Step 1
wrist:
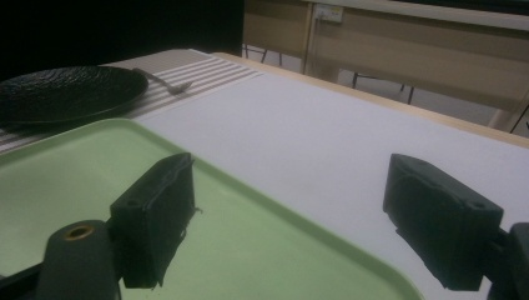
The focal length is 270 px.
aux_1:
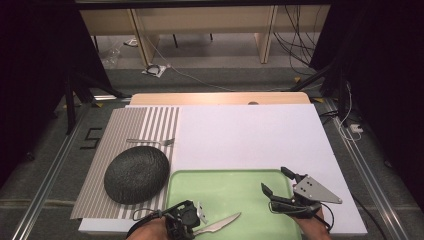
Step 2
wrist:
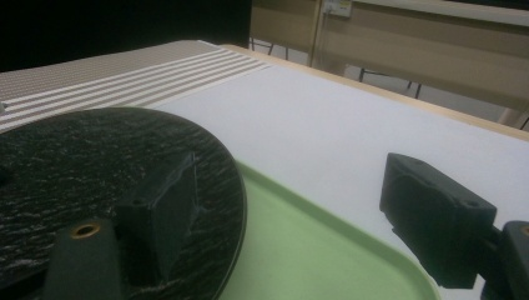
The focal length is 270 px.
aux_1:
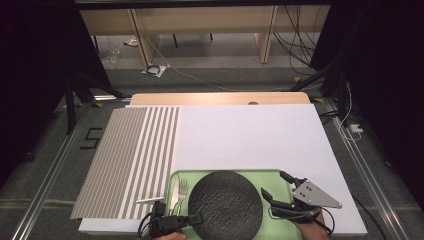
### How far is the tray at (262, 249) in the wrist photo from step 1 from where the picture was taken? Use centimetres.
20

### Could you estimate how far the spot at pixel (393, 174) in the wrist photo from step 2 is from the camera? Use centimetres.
9

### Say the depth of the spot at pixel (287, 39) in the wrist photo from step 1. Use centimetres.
157

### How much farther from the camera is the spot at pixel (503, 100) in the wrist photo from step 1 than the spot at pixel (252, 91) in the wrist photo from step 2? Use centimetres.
76

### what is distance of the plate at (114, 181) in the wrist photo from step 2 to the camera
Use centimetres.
23

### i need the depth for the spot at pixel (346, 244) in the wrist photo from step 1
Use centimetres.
20

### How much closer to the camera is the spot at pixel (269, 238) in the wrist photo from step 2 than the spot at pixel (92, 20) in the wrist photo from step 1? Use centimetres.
37

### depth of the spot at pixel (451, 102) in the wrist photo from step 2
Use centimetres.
152

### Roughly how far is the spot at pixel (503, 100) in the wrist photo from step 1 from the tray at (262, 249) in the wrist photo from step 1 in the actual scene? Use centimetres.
149

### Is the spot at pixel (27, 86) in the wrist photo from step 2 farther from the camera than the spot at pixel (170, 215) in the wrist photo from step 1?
yes

